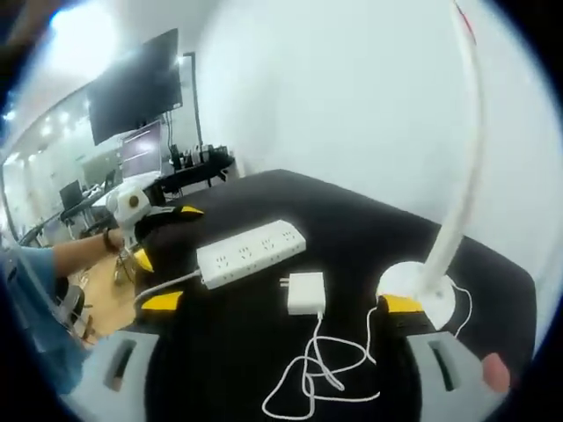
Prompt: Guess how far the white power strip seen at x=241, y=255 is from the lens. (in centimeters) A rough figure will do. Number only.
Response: 32

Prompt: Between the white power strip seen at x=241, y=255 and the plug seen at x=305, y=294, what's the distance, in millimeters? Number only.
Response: 137

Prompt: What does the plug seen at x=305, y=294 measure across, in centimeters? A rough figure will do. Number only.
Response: 5

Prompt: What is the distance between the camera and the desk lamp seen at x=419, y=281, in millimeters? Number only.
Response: 225

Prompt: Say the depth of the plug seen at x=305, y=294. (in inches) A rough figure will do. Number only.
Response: 9

